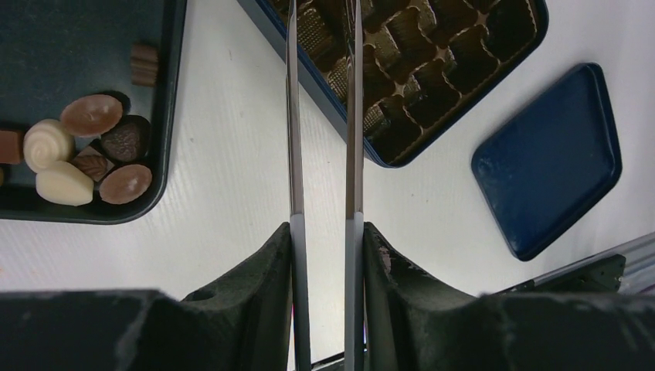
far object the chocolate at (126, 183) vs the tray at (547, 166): The tray.
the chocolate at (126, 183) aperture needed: 24mm.
